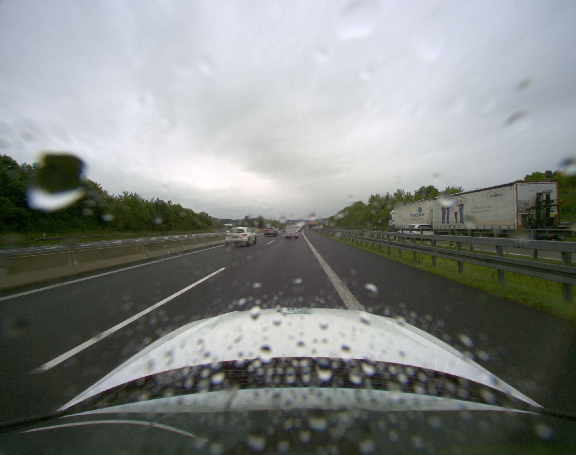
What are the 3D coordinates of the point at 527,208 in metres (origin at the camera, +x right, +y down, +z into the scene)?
(14.23, -1.07, 13.01)

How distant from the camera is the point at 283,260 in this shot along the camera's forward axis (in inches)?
389

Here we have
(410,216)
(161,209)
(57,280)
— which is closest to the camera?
(57,280)

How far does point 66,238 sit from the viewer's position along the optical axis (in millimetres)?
31297

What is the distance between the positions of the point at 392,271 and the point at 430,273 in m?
1.09

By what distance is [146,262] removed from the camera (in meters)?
10.00

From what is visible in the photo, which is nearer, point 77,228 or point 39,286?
point 39,286

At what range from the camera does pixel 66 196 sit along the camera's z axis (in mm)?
37755

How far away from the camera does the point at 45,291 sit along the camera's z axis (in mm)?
5450

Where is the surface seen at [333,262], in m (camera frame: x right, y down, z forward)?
(1.72, 1.49, 8.92)

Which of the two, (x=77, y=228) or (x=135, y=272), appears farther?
(x=77, y=228)

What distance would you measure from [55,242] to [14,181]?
362 inches

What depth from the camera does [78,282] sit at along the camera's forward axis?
20.8 feet

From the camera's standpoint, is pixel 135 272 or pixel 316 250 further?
pixel 316 250

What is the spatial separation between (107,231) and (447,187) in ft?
223

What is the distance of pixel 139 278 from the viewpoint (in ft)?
22.6

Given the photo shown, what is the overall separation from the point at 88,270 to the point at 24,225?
124 ft

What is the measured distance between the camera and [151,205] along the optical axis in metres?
68.4

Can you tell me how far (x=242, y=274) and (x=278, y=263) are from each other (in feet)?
7.25

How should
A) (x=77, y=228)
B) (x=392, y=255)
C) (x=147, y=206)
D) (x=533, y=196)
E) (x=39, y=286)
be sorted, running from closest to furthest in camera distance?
1. (x=39, y=286)
2. (x=392, y=255)
3. (x=533, y=196)
4. (x=77, y=228)
5. (x=147, y=206)

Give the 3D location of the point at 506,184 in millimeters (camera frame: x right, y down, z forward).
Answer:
(14214, -2745, 14294)

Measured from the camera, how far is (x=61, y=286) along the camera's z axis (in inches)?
233

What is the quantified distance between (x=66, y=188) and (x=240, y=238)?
133ft
